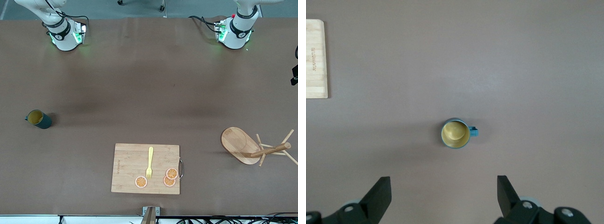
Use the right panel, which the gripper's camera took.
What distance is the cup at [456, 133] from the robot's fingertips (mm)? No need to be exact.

426 mm.

